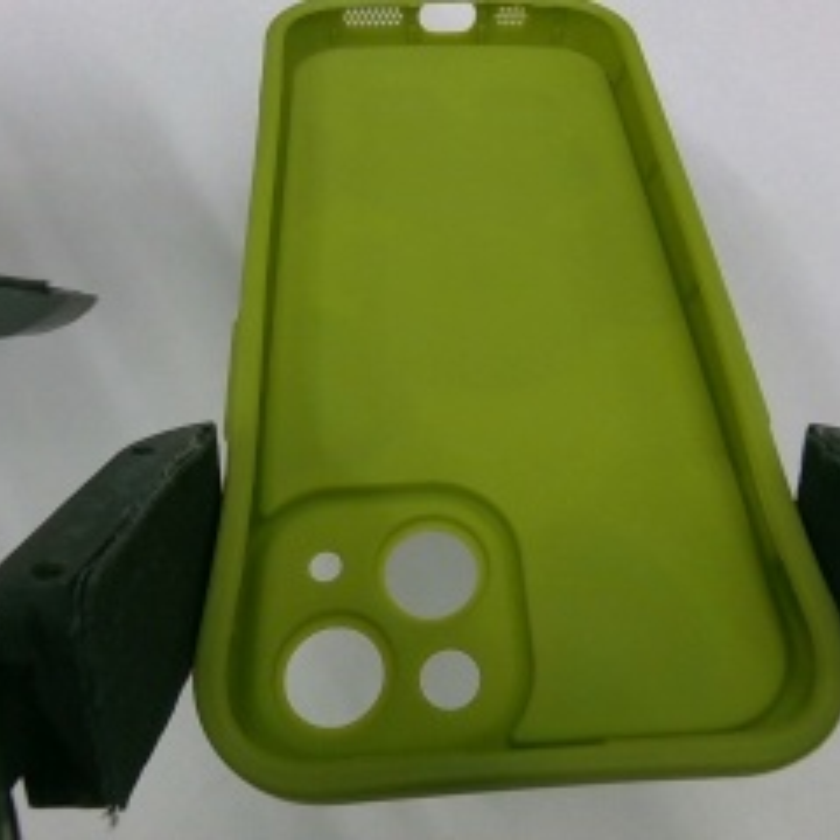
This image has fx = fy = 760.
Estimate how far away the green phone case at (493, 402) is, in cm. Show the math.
Physical size ~ 6.6 cm
Edges: (229, 402), (761, 402)
Apparent size = 761 - 229 = 532 px
Distance = focal length * physical size / apparent size = 760 * 6.6 / 532 = 9.4 cm
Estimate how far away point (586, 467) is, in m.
0.094
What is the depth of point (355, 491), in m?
0.092
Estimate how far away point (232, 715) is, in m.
0.075
